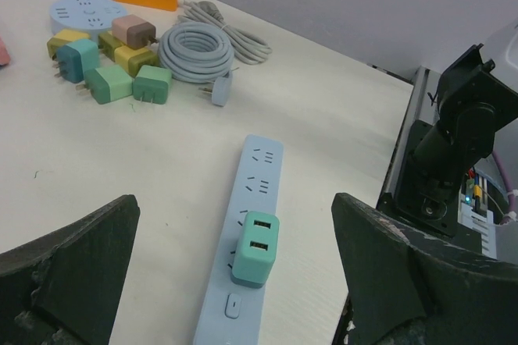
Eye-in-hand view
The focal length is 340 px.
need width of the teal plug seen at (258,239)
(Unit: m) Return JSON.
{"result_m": 0.026}
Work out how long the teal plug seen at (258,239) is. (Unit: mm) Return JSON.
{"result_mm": 55}
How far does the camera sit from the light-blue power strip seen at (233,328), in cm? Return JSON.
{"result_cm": 23.5}
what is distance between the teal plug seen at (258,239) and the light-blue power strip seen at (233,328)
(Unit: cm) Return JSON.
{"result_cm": 6.5}
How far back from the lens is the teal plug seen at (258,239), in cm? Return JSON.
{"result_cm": 23.5}
